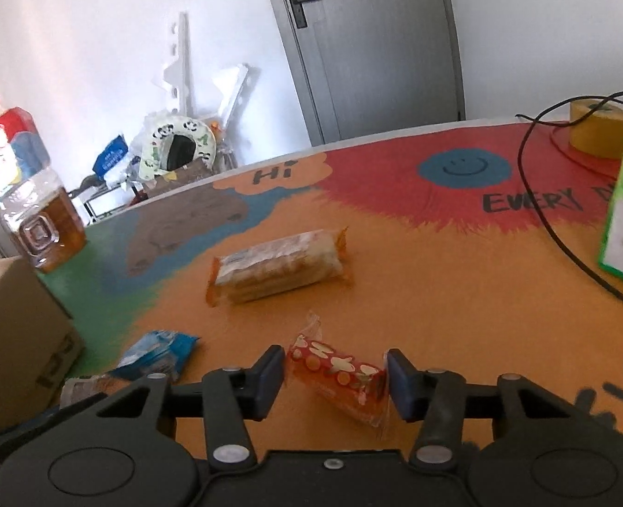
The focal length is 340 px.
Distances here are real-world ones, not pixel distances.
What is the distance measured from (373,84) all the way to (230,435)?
187.2 cm

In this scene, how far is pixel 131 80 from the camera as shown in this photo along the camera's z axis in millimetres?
1583

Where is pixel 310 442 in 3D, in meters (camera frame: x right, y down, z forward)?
(-0.001, 0.091, 0.150)

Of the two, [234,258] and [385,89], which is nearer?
[234,258]

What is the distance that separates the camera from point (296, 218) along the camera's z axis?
1.035 ft

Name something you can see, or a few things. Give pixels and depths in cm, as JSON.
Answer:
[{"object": "blue packet", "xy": [158, 353], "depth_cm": 18.1}, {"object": "tape roll", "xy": [600, 126], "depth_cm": 25.3}, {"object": "wafer pack", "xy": [278, 268], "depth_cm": 22.5}, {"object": "oil bottle", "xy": [42, 212], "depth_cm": 37.2}, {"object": "red-orange snack bar", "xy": [340, 374], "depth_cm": 12.2}]

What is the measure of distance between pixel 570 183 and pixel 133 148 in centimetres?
176.8

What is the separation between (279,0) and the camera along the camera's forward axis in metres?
1.37

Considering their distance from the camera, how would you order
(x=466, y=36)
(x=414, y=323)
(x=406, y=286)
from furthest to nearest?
(x=466, y=36) > (x=406, y=286) > (x=414, y=323)

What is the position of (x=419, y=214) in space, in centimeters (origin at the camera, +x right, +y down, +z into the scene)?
(8.7, -3.2, 27.1)

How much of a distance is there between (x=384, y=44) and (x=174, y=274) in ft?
5.58

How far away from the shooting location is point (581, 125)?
0.28 m

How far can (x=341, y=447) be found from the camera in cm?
14.4

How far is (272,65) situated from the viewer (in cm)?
159.2

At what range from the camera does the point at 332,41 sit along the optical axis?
151.4cm

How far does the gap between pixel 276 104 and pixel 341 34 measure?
1.671ft

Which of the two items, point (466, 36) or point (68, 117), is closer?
point (466, 36)

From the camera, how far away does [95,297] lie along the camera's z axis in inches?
12.35
